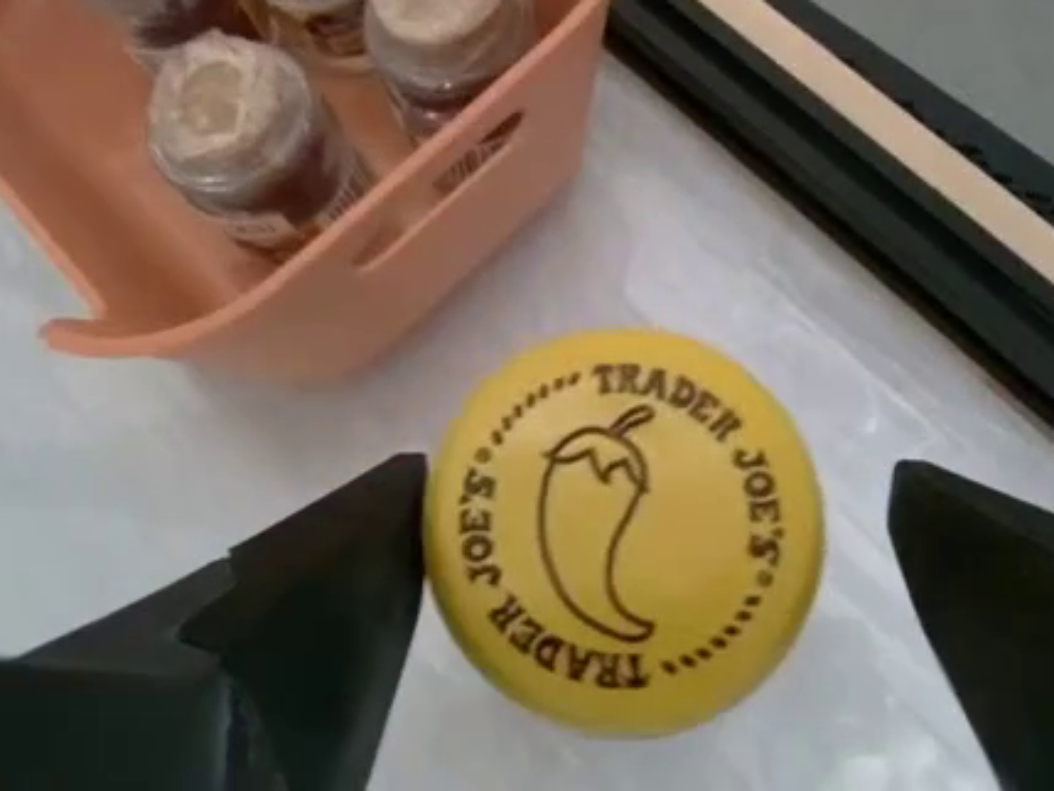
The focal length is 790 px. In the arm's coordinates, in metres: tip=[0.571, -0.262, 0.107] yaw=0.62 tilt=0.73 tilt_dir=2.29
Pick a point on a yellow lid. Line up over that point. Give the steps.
Yellow lid: pixel (625, 534)
Spot straight below the gripper: (668, 485)
Error right in the picture ≈ -0.005 m
Error up in the picture ≈ -0.009 m
Picture right, in the arm's axes = (cos(yaw), sin(yaw)) = (cos(0.62), sin(0.62)) = (0.814, 0.581)
Picture up, in the arm's axes = (-sin(yaw), cos(yaw)) = (-0.581, 0.814)
Move = error right × picture right + error up × picture up = -0.005 × (0.814, 0.581) + (-0.009) × (-0.581, 0.814) = (0.001, -0.010) m
New position = tip + move = (0.571, -0.262) + (0.001, -0.010) = (0.572, -0.272) m
Distance to move = √(0.001² + (-0.010)²) = 0.010 m
Lined up already (within 0.02 m)? 0.010 < 0.02, so yes
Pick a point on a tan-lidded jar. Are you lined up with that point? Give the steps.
Tan-lidded jar: pixel (249, 148)
Spot straight below the gripper: (668, 485)
Error right in the picture ≈ -0.088 m
Error up in the picture ≈ 0.080 m
Picture right, in the arm's axes = (cos(yaw), sin(yaw)) = (cos(0.62), sin(0.62)) = (0.814, 0.581)
Picture up, in the arm's axes = (-sin(yaw), cos(yaw)) = (-0.581, 0.814)
Move = error right × picture right + error up × picture up = -0.088 × (0.814, 0.581) + 0.080 × (-0.581, 0.814) = (-0.118, 0.014) m
New position = tip + move = (0.571, -0.262) + (-0.118, 0.014) = (0.453, -0.248) m
Distance to move = √((-0.118)² + 0.014²) = 0.119 m
Lined up (within 0.02 m)? 0.119 ≥ 0.02, so no
